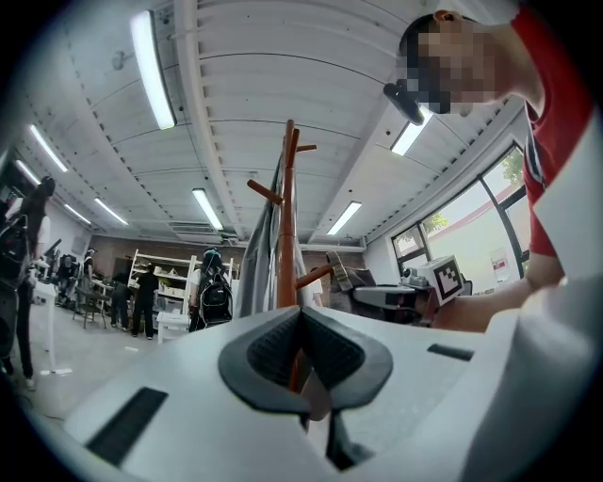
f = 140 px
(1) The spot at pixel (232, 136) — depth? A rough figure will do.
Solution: approx. 0.94 meters
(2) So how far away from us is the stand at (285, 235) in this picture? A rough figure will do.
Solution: approx. 0.21 meters
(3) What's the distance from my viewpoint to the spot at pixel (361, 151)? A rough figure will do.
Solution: approx. 1.06 meters
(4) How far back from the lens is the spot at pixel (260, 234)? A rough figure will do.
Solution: approx. 0.26 meters
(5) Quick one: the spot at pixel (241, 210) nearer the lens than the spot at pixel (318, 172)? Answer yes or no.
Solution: no
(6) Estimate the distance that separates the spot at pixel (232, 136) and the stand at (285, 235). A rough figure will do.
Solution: approx. 1.25 meters
